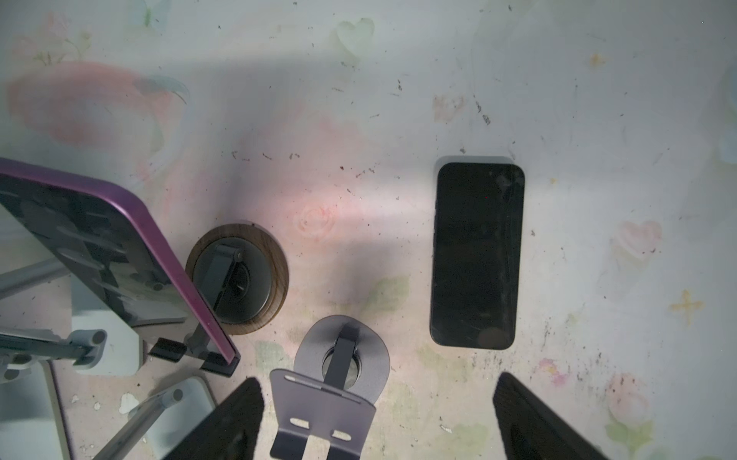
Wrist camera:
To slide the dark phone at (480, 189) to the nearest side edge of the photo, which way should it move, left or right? right
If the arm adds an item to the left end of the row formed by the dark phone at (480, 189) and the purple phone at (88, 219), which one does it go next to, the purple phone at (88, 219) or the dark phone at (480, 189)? the purple phone
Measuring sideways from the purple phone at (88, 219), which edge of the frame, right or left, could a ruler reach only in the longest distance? right
